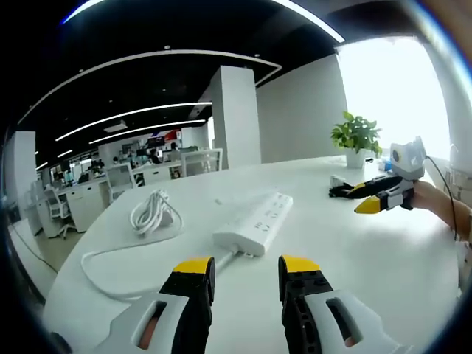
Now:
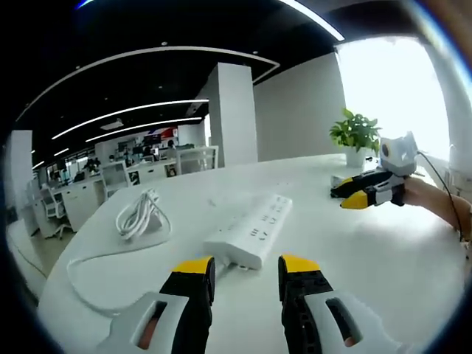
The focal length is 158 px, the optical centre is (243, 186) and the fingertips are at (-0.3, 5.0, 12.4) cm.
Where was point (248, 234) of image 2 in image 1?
[253, 226]
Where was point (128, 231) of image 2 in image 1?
[142, 226]
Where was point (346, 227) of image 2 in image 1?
[347, 226]
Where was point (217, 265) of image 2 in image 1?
[226, 253]
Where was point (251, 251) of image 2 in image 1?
[255, 239]
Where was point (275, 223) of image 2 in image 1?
[277, 217]
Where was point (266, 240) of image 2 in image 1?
[269, 231]
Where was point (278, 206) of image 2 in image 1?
[279, 203]
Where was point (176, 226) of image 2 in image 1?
[187, 222]
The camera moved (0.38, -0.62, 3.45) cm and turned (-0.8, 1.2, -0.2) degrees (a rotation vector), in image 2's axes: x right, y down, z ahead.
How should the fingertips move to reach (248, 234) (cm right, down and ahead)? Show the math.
Match in image 1: (253, 226)
Lens distortion: too large to triangulate
Depth by eye ≈ 20.8 cm
Right of the camera ≈ 0.6 cm
Down from the camera ≈ 6.5 cm
From the fingertips = (right, down, depth) - fingertips = (0.6, 6.5, 20.8) - (-0.3, 5.0, 12.4) = (0.9, 1.5, 8.4) cm
Between the fingers? no
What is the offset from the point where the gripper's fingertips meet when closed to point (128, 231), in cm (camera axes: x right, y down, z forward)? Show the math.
Match in image 1: (142, 226)
Lens distortion: too large to triangulate
Depth by eye ≈ 21.8 cm
Right of the camera ≈ -20.5 cm
Down from the camera ≈ 7.9 cm
From the fingertips = (right, down, depth) - fingertips = (-20.5, 7.9, 21.8) - (-0.3, 5.0, 12.4) = (-20.2, 2.9, 9.4) cm
Between the fingers? no
